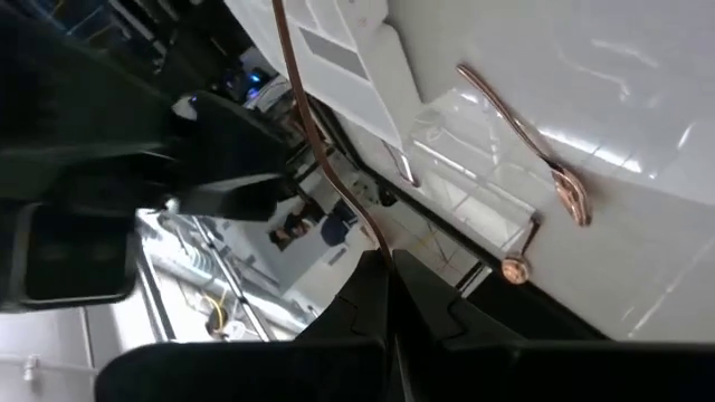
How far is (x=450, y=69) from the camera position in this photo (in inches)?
11.71

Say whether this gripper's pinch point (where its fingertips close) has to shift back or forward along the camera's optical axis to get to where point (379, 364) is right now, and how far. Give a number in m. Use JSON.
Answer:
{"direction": "back", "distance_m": 0.074}

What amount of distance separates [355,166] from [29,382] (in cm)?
308.0

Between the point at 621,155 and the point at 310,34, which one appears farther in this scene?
the point at 310,34

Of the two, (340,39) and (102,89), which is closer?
(102,89)

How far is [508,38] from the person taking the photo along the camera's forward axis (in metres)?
0.226

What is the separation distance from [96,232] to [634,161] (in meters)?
0.302

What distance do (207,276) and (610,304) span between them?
3.958 m

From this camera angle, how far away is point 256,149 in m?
0.141

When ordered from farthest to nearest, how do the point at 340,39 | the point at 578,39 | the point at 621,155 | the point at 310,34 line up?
the point at 310,34 → the point at 340,39 → the point at 621,155 → the point at 578,39

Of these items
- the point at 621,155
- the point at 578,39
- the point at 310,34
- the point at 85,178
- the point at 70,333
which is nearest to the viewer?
the point at 85,178

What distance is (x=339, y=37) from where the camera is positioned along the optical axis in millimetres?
300

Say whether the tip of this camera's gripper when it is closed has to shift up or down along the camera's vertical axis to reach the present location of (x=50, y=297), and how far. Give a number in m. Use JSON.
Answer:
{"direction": "down", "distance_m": 0.020}

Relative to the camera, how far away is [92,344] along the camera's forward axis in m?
2.863

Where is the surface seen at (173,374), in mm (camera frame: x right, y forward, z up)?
(-18, 35, -17)

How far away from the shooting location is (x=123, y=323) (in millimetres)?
3058

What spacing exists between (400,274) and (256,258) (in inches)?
165.10

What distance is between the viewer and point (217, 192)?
0.170m

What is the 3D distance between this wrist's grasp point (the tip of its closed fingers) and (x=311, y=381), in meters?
0.076

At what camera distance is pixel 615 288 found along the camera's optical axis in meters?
0.364

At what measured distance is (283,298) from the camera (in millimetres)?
4109

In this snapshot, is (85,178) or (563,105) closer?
(85,178)

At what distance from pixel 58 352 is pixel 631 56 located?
3.650m

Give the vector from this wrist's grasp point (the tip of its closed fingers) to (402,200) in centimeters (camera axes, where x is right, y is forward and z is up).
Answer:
(7.5, 62.2, 2.8)

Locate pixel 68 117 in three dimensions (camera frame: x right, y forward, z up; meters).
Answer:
(-0.085, 0.104, 0.025)

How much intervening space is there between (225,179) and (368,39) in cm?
18.2

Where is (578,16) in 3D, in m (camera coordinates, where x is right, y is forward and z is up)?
(0.110, 0.181, 0.095)
